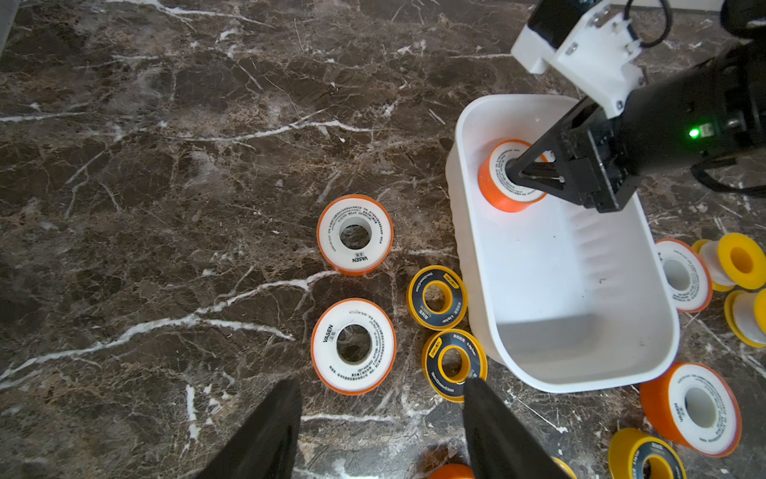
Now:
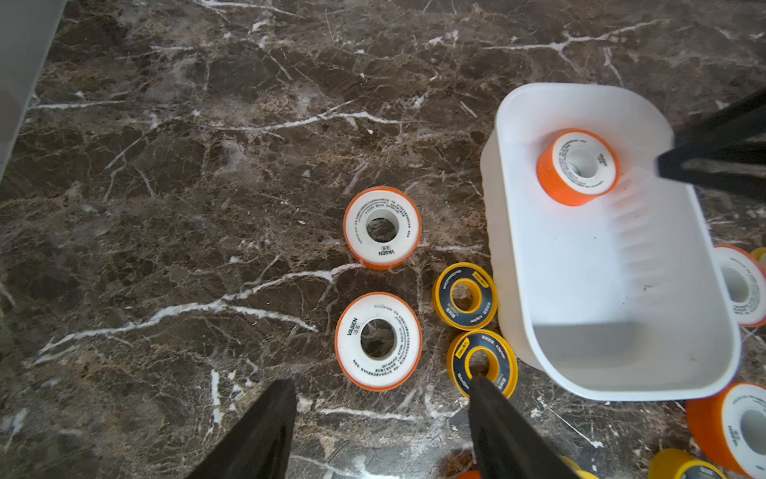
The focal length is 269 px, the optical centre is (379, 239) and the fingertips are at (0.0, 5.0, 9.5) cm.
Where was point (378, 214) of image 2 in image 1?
[351, 222]
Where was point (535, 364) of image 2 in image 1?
[500, 361]
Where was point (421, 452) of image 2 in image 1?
[399, 450]
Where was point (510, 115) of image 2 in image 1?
[470, 125]
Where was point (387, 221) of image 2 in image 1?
[361, 227]
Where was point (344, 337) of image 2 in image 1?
[320, 344]
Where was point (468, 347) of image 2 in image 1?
[441, 346]
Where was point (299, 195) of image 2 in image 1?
[272, 205]
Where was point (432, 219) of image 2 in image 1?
[404, 224]
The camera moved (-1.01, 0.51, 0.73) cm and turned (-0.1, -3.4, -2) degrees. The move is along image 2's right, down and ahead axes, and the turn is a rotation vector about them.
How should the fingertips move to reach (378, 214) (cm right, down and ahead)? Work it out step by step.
Match in image 1: (351, 222)
Lens distortion: small
Corrected for the turn = (351, 222) rotated by (0.1, 3.4, 2) degrees = (368, 221)
Parallax in x = 368 - 378 = -10 px
Pixels from centre = 368 - 379 = -11 px
Depth = (focal length * move right - pixels from centre * move ahead) / parallax = (269 * (-1.01) - (-11) * 0.73) / (-10) = (-271.69 - (-8.03)) / (-10) = -263.66 / (-10) = 26.4 cm
Right of the camera ≈ -0.2 cm
Down from the camera ≈ -2.2 cm
From the fingertips = (right, down, depth) - fingertips = (-0.2, -2.2, 26.4) - (0.0, 5.0, 9.5) = (-0.2, -7.2, 16.9) cm
Between the fingers? no
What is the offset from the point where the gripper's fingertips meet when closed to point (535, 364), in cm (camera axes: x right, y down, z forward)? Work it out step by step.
Match in image 1: (500, 361)
Lens distortion: small
Corrected for the turn = (500, 361) rotated by (0.1, 3.4, 2) degrees = (515, 368)
Parallax in x = 515 - 535 = -20 px
Pixels from centre = 515 - 379 = 136 px
Depth = (focal length * move right - pixels from centre * move ahead) / parallax = (269 * (-1.01) - 136 * 0.73) / (-20) = (-271.69 - 99.28) / (-20) = -370.97 / (-20) = 18.5 cm
Right of the camera ≈ 10.7 cm
Down from the camera ≈ 8.1 cm
From the fingertips = (right, down, depth) - fingertips = (10.7, 8.1, 18.5) - (0.0, 5.0, 9.5) = (10.7, 3.1, 9.0) cm
Between the fingers? no
